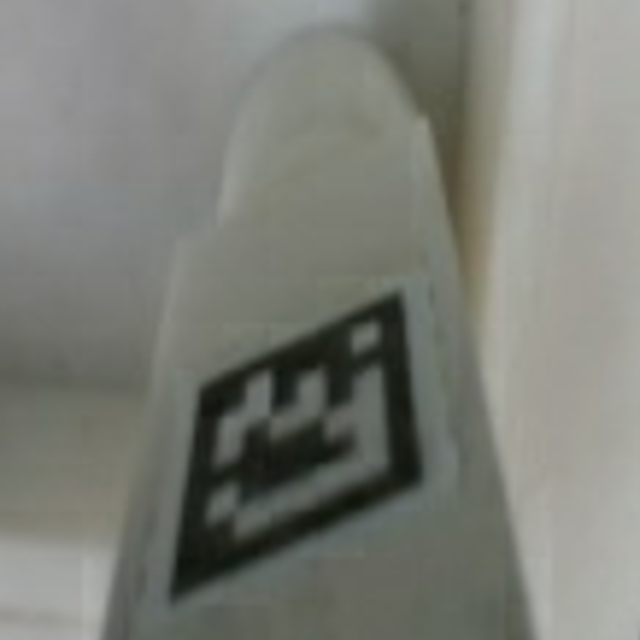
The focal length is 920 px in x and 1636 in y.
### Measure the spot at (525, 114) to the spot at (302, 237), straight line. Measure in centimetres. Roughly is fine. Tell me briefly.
They're about 3 centimeters apart.

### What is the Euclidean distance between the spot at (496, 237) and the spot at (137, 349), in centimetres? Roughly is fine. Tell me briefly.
6 centimeters or so.

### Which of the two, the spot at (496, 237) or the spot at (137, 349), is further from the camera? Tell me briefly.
The more distant is the spot at (137, 349).

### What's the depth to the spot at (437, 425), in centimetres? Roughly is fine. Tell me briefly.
It's about 7 centimeters away.

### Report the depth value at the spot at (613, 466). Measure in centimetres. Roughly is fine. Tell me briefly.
It's 12 centimeters away.

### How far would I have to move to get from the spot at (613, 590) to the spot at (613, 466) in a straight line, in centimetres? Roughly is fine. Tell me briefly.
approx 1 centimeter

